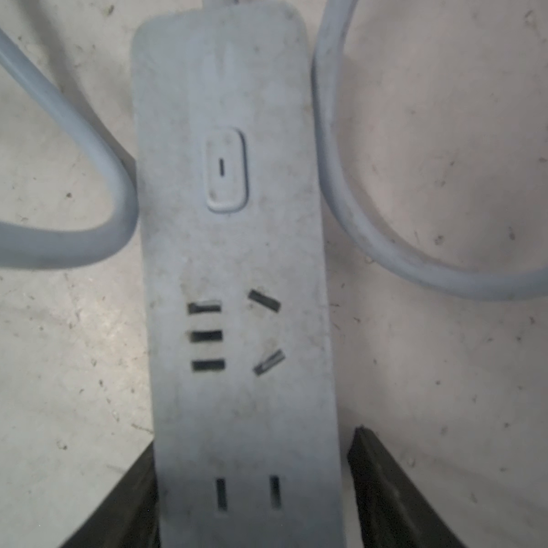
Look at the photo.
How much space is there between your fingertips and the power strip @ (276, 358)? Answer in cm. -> 3.8 cm
